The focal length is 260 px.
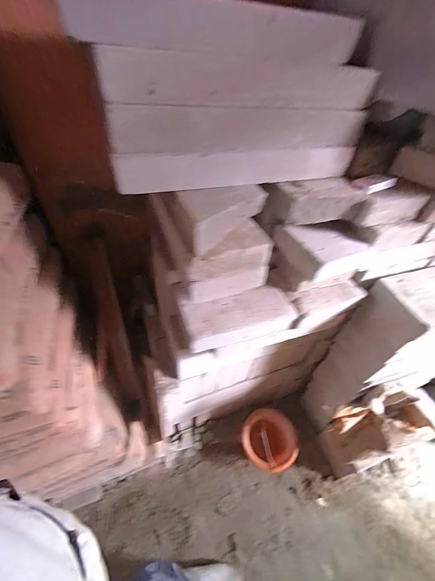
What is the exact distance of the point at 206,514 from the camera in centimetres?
108.6

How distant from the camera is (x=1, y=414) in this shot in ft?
1.667

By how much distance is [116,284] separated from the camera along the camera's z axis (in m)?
1.080

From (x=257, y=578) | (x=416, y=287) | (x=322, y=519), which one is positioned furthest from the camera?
(x=322, y=519)

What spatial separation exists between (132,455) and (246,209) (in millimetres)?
1035

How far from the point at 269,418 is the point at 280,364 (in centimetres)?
30.9

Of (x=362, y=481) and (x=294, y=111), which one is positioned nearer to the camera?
(x=294, y=111)

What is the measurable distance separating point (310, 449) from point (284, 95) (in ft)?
4.697

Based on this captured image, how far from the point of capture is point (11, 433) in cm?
58.1

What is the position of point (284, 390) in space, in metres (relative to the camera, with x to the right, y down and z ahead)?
(0.346, 0.515, 1.322)

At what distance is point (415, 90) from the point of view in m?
0.571

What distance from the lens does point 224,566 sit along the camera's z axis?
37.21 inches

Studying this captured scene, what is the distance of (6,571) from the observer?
0.246 meters

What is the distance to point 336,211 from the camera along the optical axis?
651 mm

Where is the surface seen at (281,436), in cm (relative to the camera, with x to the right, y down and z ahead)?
(29.5, 67.1, 117.7)

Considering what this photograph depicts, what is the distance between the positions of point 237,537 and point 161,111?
1.453 meters

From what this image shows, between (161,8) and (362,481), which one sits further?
(362,481)

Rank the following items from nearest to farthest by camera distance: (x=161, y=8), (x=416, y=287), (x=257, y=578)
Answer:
(x=161, y=8) → (x=416, y=287) → (x=257, y=578)

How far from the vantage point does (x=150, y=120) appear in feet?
1.551

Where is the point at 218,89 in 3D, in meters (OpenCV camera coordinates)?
(0.002, -0.377, 0.482)

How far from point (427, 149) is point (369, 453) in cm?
107.6

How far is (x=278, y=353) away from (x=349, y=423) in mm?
316

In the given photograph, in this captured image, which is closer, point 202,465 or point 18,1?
point 18,1
